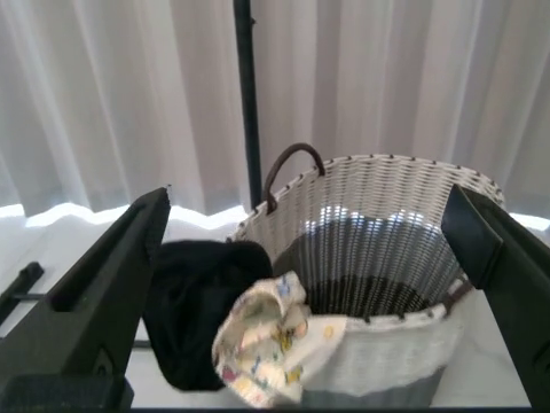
point (x=368, y=170) camera range: 70 centimeters
camera depth of point (x=282, y=260): 68 centimeters
distance between point (x=403, y=84) and point (x=142, y=102): 79 centimeters
point (x=266, y=98) distance to camera: 110 centimeters
point (x=407, y=87) camera distance: 106 centimeters
estimated depth of point (x=497, y=73): 101 centimeters
point (x=407, y=87) → point (x=497, y=73) length: 24 centimeters
